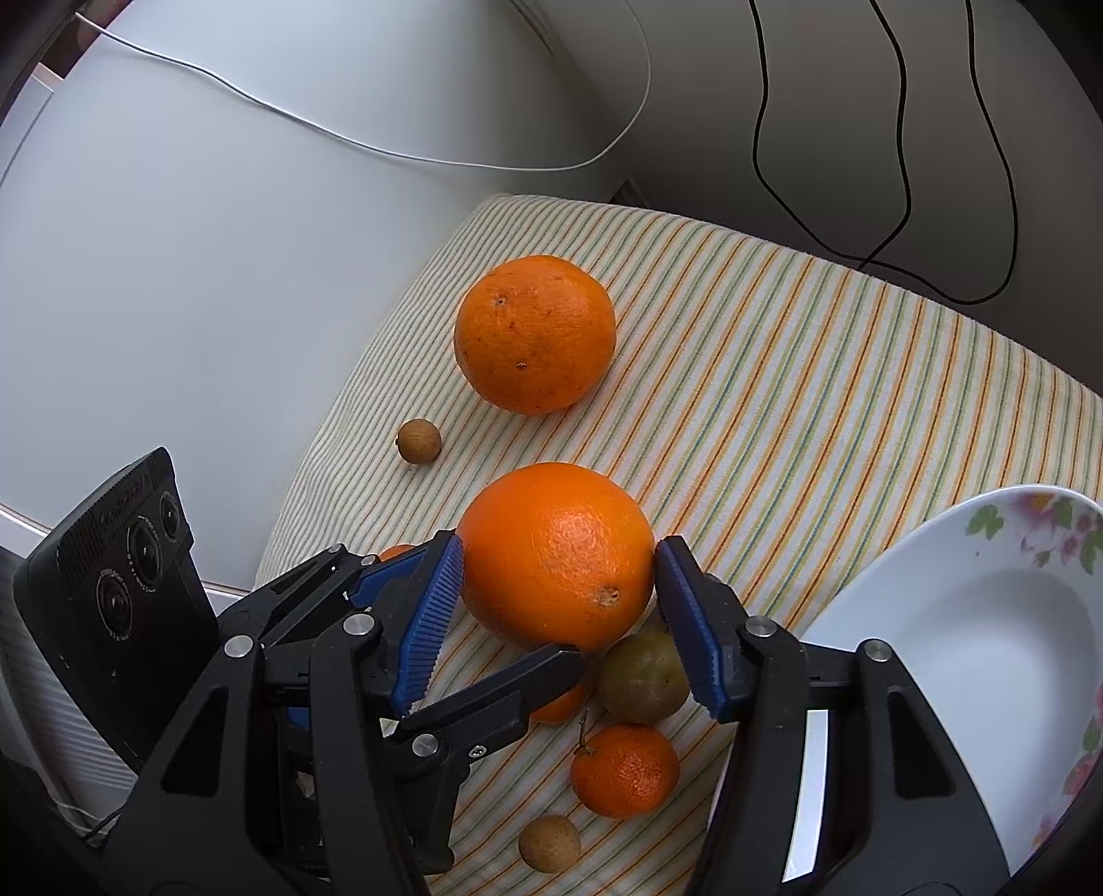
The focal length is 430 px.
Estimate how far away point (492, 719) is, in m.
0.087
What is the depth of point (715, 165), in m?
0.304
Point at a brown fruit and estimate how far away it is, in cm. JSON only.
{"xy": [419, 440], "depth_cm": 22.2}
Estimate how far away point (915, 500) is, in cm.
10.7
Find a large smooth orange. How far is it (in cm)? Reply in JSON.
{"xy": [534, 340], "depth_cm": 16.2}
